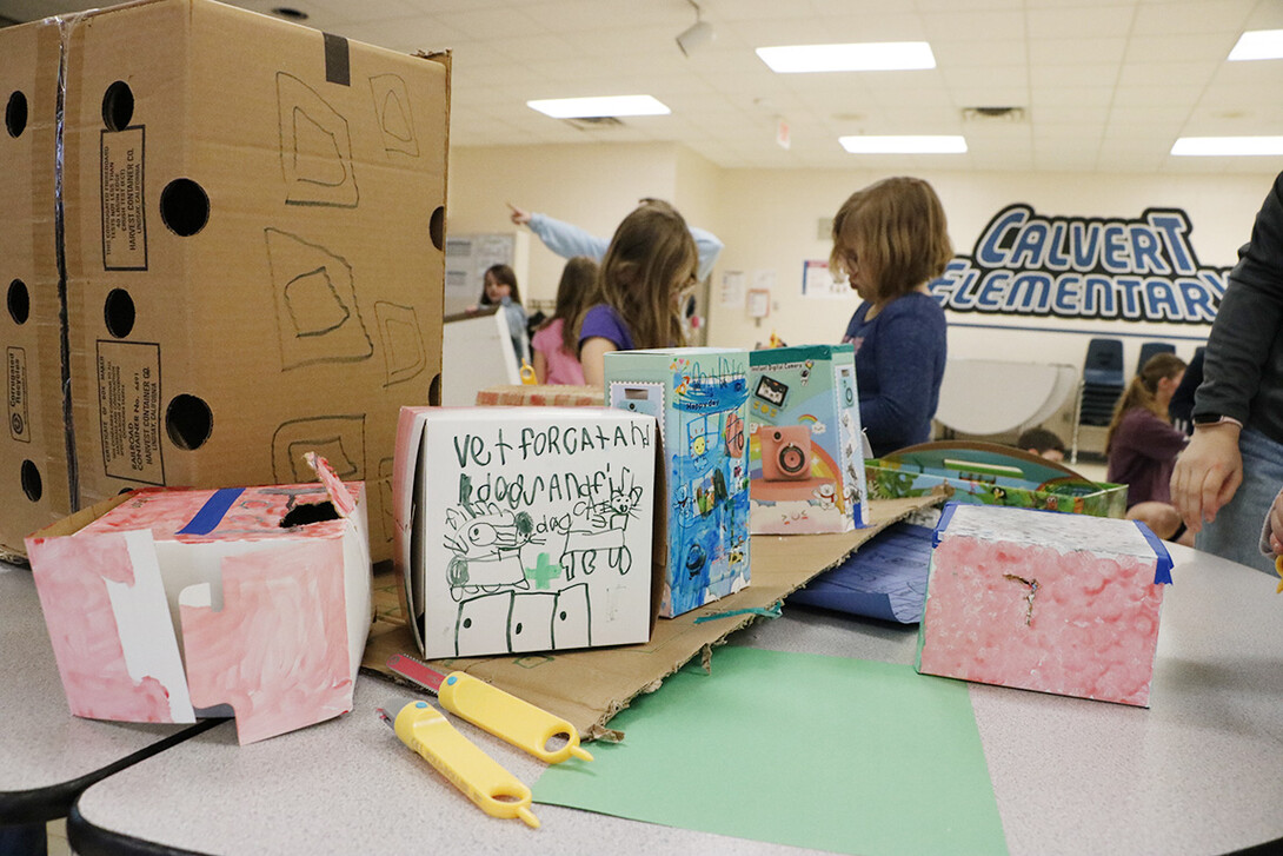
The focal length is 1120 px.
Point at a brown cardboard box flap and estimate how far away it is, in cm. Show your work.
Location: (650, 659)
Endpoints: (367, 670), (942, 496)
Span in pixels = sqrt((942 - 367)^2 + (670 - 496)^2) = 601 px
True span ≈ 45.1 cm
Depth = focal length * true span / span in pixels = 1120 * 45.1 / 601 = 84.0 cm
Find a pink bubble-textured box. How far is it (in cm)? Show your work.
Location: (1043, 603)
Endpoints: (928, 585), (1156, 618)
Span in pixels = sqrt((1156 - 928)^2 + (618 - 585)^2) = 230 px
True span ≈ 17.6 cm
Depth = focal length * true span / span in pixels = 1120 * 17.6 / 230 = 85.7 cm
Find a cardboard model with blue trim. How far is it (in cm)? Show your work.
Location: (696, 460)
Endpoints: (678, 347), (716, 597)
Span in pixels = sqrt((716 - 678)^2 + (597 - 347)^2) = 253 px
True span ≈ 20.7 cm
Depth = focal length * true span / span in pixels = 1120 * 20.7 / 253 = 91.6 cm
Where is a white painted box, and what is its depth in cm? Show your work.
Location: (524, 528)
Endpoints: (396, 517), (652, 532)
Span in pixels = sqrt((652 - 396)^2 + (532 - 517)^2) = 256 px
True span ≈ 18.9 cm
Depth = focal length * true span / span in pixels = 1120 * 18.9 / 256 = 82.7 cm
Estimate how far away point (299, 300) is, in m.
0.930
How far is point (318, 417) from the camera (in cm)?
96.0
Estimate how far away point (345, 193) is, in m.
0.952
